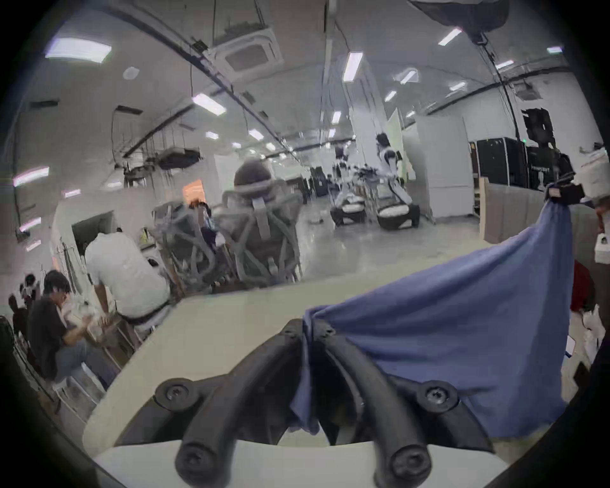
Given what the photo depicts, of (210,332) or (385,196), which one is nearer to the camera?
(210,332)

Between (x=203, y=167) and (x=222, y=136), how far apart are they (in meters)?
1.597

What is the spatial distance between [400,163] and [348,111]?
4.273m

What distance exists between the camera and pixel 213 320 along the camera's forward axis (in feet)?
2.419

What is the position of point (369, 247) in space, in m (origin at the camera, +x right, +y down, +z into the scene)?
(0.870, 0.037, 2.346)

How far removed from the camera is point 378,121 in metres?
4.462

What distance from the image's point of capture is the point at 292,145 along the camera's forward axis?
22.084ft

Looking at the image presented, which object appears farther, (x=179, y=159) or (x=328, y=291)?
(x=179, y=159)

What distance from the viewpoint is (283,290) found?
0.881m

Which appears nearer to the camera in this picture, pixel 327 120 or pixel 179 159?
pixel 179 159

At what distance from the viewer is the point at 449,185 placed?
227.7 cm

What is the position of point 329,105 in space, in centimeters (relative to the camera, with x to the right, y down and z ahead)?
(87.1, -511.0, 533.4)

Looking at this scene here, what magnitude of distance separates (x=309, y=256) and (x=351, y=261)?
0.658 meters

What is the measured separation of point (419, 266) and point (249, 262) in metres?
0.969

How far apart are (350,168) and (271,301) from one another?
307.2 centimetres

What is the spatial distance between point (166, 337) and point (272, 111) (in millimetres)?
7560

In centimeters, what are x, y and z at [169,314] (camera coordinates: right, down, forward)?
(-81.7, 41.8, 83.6)

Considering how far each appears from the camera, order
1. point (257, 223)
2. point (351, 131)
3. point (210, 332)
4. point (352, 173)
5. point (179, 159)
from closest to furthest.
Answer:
1. point (210, 332)
2. point (257, 223)
3. point (352, 173)
4. point (179, 159)
5. point (351, 131)

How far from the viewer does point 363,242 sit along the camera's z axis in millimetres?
2546

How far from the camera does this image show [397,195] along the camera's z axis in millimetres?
2611

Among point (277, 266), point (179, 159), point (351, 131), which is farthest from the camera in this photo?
point (351, 131)

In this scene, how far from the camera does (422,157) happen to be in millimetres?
2360

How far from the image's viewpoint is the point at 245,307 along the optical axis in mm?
801
